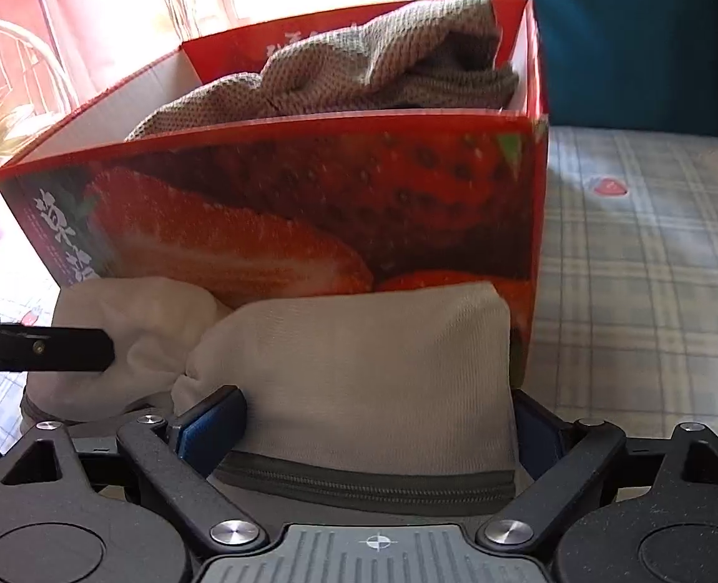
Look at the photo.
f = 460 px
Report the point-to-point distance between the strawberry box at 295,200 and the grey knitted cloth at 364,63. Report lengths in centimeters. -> Just about 10.1 cm.
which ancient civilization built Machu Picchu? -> the Inca
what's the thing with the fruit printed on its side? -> It's an open red cardboard box with strawberries printed on it.
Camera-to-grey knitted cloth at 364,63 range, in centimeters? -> I'd estimate 21.1 cm.
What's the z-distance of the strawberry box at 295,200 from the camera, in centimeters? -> I'd estimate 15.6 cm.
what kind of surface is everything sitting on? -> a pale plaid cloth
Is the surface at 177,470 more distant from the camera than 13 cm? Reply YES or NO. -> NO.
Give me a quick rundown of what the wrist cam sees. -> A red open box with strawberry pictures on it sits on a plaid cloth, with a grey textured fabric item inside. In front of it is a light grey fabric item with a dark zipped band, between the gripper's fingers. The black and grey gripper fills the bottom of the view.
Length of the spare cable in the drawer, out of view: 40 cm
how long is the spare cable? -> The spare cable is 40 cm long.
